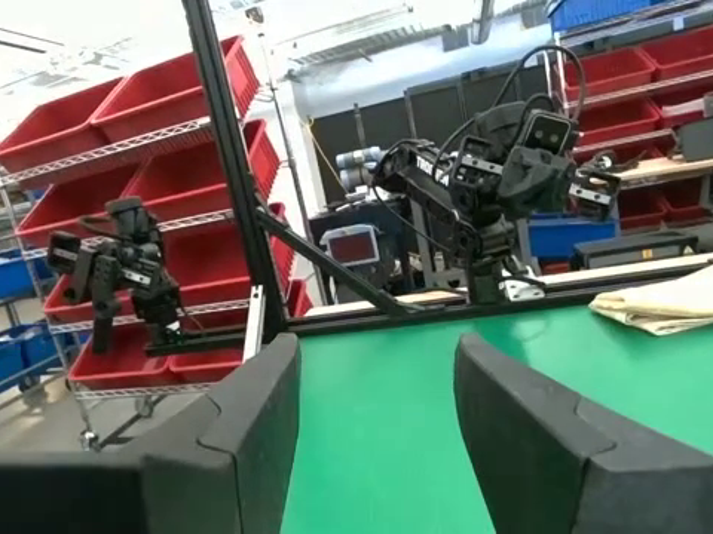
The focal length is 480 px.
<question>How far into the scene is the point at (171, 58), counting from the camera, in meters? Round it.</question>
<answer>1.60 m.</answer>
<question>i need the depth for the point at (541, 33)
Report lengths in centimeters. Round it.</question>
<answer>462 cm.</answer>
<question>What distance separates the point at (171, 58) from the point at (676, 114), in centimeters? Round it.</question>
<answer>313 cm.</answer>
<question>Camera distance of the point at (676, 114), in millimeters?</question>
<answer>3183 mm.</answer>
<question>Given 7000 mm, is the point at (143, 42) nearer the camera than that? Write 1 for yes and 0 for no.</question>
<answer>1</answer>
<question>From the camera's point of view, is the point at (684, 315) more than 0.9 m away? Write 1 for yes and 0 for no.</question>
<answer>0</answer>
